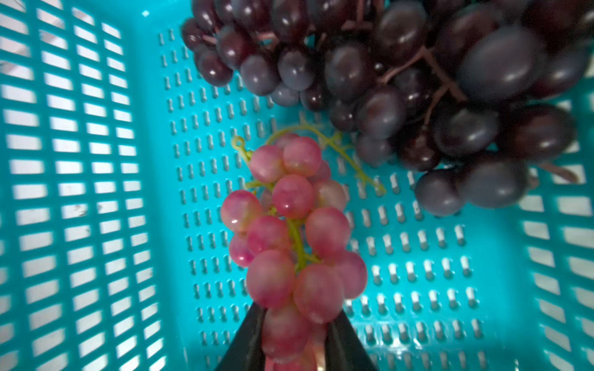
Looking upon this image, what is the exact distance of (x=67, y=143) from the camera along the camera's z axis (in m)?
0.107

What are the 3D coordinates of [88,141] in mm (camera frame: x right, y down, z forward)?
(-114, -22, 115)

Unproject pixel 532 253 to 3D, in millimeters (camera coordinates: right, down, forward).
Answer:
(107, 30, 94)

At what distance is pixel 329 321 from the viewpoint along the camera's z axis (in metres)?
0.072

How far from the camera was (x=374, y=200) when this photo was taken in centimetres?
11.8

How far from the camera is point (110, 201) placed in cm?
12.2

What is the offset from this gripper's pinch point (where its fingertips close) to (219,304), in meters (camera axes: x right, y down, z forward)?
(-0.051, 0.024, 0.043)

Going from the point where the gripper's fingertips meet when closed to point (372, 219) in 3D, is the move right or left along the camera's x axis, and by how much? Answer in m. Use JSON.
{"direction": "right", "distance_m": 0.043}

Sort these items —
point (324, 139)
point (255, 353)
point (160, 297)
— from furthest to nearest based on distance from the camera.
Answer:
point (160, 297) → point (324, 139) → point (255, 353)

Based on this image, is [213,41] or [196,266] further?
[196,266]

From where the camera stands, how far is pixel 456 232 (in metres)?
0.110

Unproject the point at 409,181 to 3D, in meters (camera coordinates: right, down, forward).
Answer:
(0.063, -0.001, 0.115)

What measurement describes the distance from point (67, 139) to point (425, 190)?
0.571 feet

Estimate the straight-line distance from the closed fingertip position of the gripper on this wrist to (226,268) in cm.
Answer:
6.3

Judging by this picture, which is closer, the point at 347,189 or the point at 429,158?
the point at 429,158

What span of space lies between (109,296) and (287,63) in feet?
0.490

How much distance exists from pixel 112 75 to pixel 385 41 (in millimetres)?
157

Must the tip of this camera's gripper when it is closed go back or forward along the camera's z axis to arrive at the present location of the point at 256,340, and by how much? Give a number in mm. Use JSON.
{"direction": "back", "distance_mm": 27}

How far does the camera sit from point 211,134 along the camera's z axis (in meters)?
0.138

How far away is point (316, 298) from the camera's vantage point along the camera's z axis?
0.229ft

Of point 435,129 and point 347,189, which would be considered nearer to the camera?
point 435,129

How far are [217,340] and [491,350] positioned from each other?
160 millimetres

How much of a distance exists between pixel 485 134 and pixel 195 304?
0.581 ft

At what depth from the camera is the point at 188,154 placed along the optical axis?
144 millimetres

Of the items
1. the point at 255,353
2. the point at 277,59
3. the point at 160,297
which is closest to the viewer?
the point at 255,353

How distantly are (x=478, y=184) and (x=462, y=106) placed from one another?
0.083ft

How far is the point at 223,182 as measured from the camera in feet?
0.449
